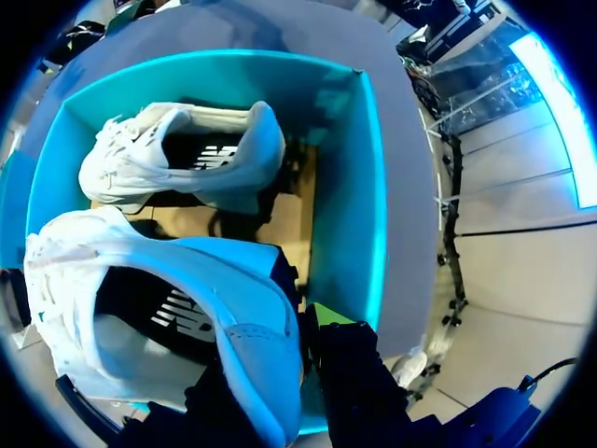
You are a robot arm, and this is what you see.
Query: Camera distance of the spot at (x=215, y=209) (meters)? Leave out the unit.
Result: 0.224
Query: camera-to-spot at (x=420, y=134) minus camera-to-spot at (x=258, y=98) (meters)? Leave out the unit.
Result: 0.145
Query: More than 0.06 metres between the camera and the spot at (x=380, y=174)? (yes/no)
Result: Yes
Query: Find the depth of the spot at (x=291, y=142). Answer in meters. Leave out the unit.
Result: 0.247
Query: Report the depth value at the spot at (x=460, y=171). Answer in meters. Leave out the unit.
Result: 1.292
Query: For the log: distance between the spot at (x=380, y=174) and the spot at (x=420, y=134) (meters)? Leave out the unit.
Result: 0.318
Query: Depth of the spot at (x=246, y=92) from the viewer (meters)? Leave out the unit.
Result: 0.156
